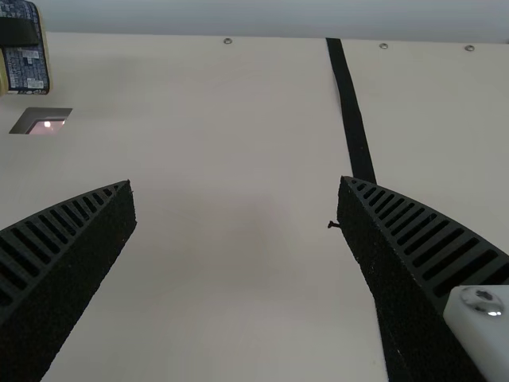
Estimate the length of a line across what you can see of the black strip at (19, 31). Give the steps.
Physical size ≈ 2.6 cm
Opposite edges: (19, 18), (19, 46)
Size in pixels = 46 - 18 = 28 px
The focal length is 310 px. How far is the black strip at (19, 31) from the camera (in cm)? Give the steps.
Distance = focal length × physical size / size in pixels = 310 × 2.6 / 28 = 28.8 cm
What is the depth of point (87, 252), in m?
0.090
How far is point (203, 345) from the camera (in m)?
0.248
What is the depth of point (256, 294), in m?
0.273
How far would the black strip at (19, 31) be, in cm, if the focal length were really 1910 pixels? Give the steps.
Distance = focal length × physical size / size in pixels = 1910 × 2.6 / 28 = 177.4 cm
